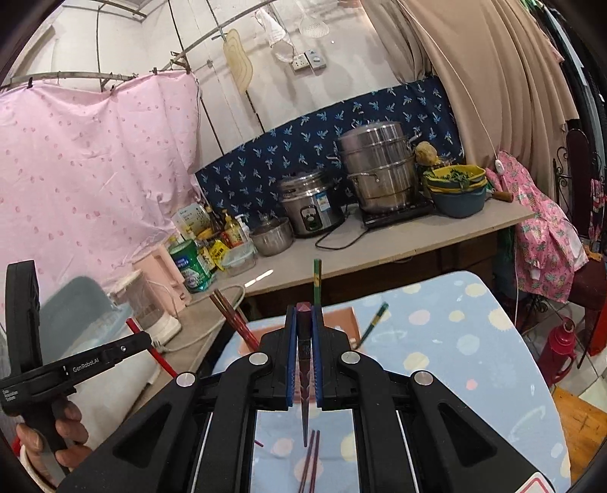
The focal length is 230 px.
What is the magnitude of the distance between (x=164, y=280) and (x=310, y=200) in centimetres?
63.7

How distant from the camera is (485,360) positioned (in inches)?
10.80

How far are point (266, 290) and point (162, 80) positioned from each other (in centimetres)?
125.2

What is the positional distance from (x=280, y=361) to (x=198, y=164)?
146.3 centimetres

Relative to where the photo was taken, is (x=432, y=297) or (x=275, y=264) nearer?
(x=432, y=297)

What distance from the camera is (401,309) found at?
0.49 m

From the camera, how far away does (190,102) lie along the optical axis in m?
1.04

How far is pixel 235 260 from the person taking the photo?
0.91 metres

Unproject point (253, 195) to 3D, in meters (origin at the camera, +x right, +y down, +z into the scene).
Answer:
(-0.288, -0.331, 1.271)

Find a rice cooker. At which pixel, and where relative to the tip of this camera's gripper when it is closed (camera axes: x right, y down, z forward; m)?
(311, 209), offset (0.025, -0.221, 0.807)

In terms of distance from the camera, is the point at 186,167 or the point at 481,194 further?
the point at 186,167

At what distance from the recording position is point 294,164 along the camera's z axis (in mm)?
1139

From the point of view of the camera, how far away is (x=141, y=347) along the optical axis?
0.17 meters

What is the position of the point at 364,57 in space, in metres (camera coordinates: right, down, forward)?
(0.322, -1.071, 0.909)

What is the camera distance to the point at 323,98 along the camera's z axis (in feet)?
3.45

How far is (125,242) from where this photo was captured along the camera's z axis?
2.366 ft

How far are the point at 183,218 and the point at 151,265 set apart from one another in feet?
1.63

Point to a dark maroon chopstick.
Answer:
(304,364)

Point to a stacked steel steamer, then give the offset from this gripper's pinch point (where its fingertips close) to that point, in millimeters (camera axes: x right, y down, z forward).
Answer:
[379, 167], offset (254, -334, 606)

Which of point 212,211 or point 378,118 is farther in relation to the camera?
point 212,211
